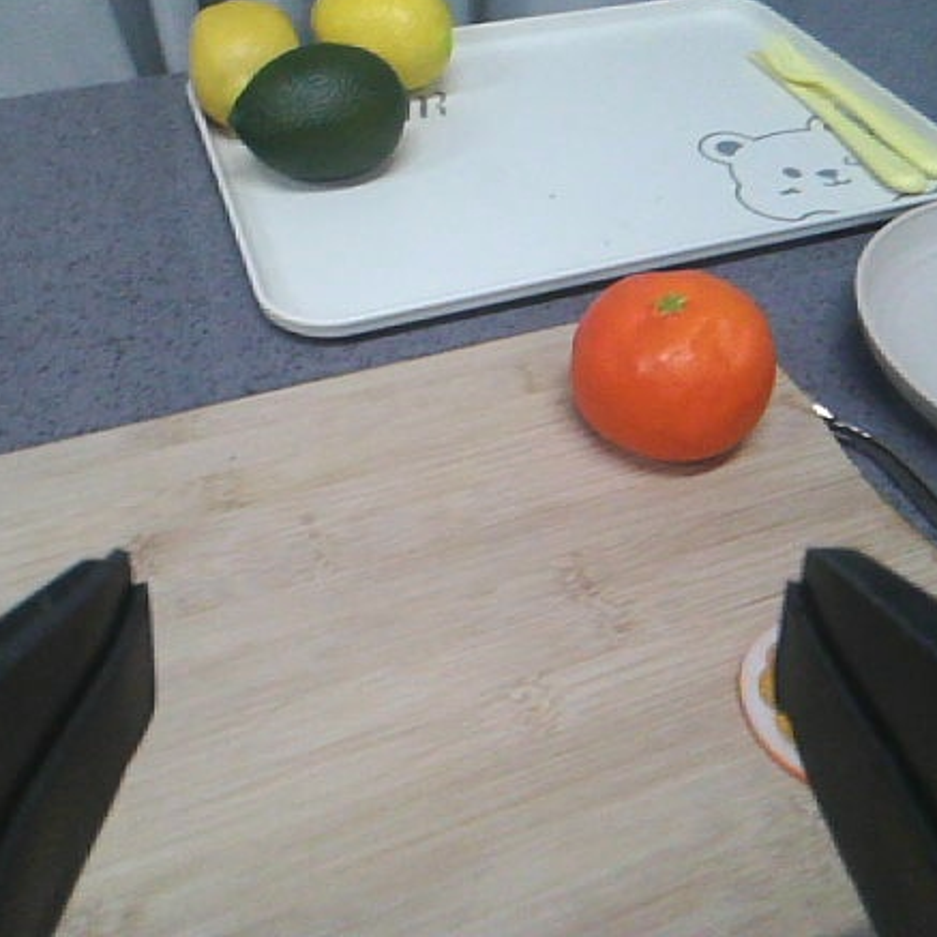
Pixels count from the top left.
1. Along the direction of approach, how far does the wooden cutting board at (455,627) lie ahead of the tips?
0.178 m
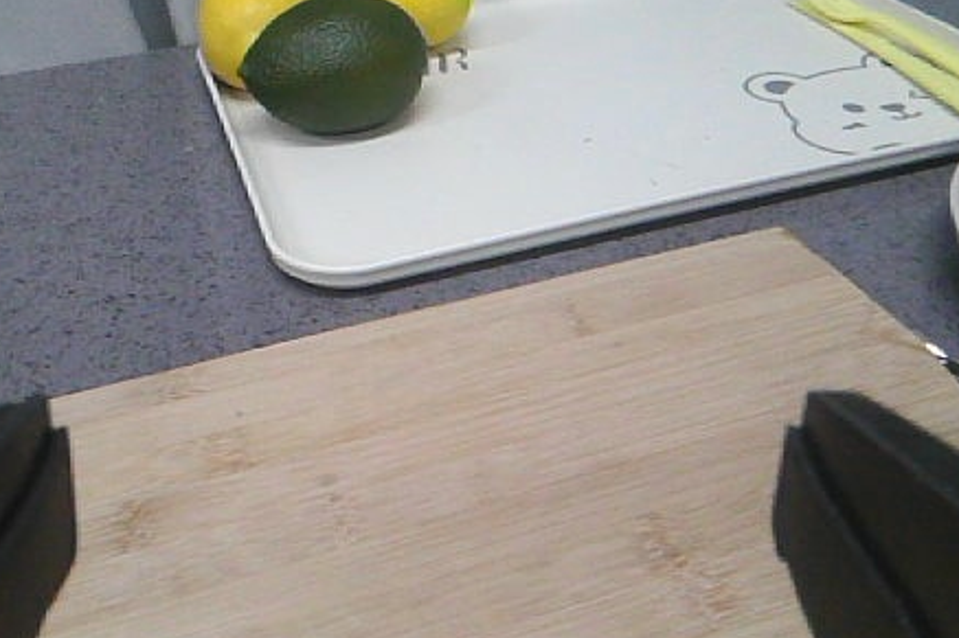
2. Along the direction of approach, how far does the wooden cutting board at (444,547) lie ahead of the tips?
0.137 m
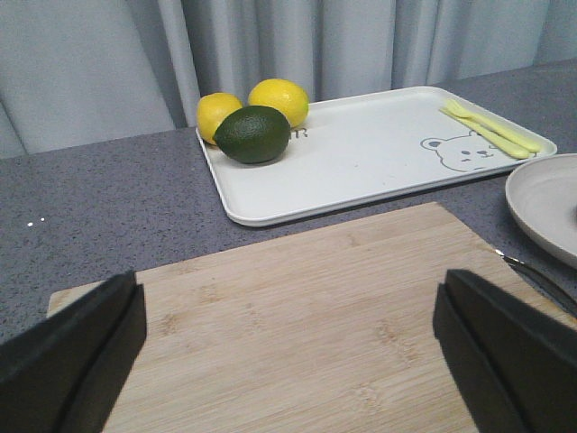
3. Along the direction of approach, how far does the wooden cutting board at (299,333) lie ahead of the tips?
0.137 m
